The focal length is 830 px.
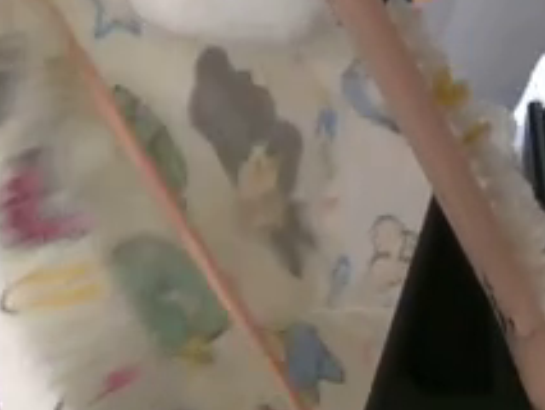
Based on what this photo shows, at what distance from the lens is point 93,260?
0.322 meters

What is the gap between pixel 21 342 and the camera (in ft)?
1.022

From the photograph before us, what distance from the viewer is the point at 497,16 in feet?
3.406

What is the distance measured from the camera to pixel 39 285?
1.031 ft

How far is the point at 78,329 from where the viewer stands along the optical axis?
317mm
